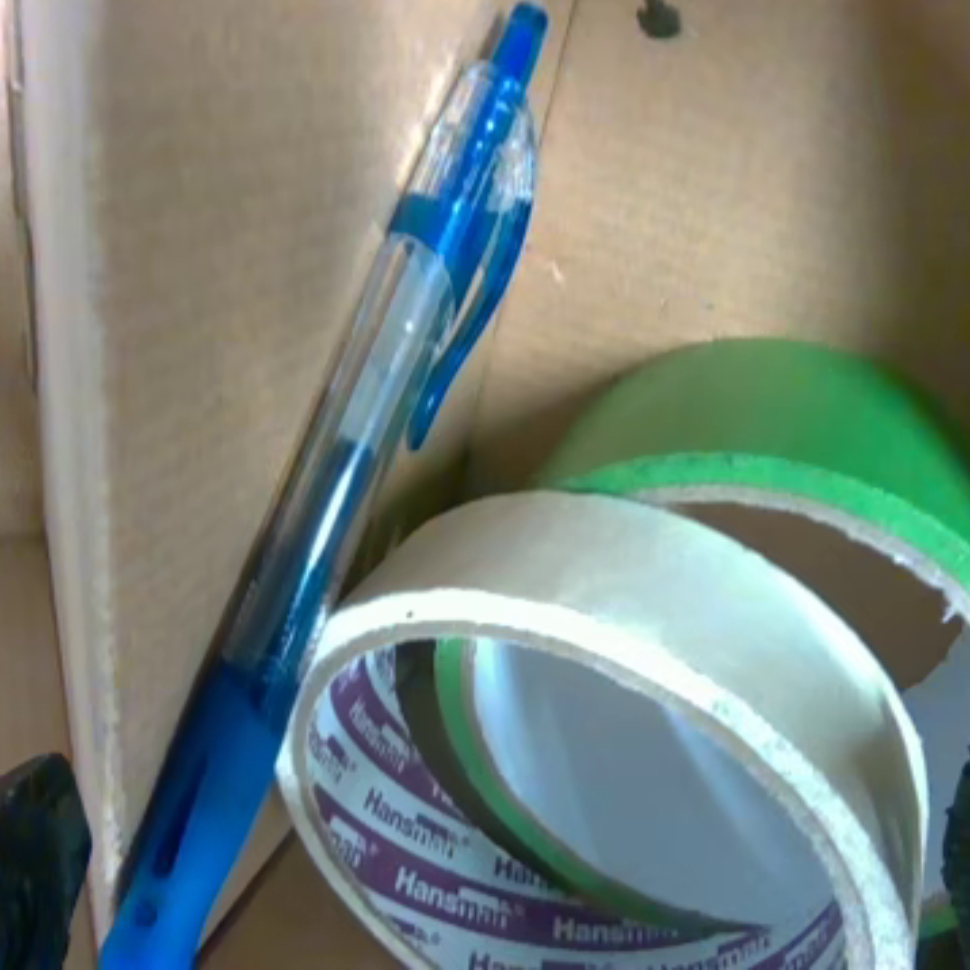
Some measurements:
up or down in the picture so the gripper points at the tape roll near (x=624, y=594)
up
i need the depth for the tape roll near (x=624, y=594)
approximately 9.5 cm
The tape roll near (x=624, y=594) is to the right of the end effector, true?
yes
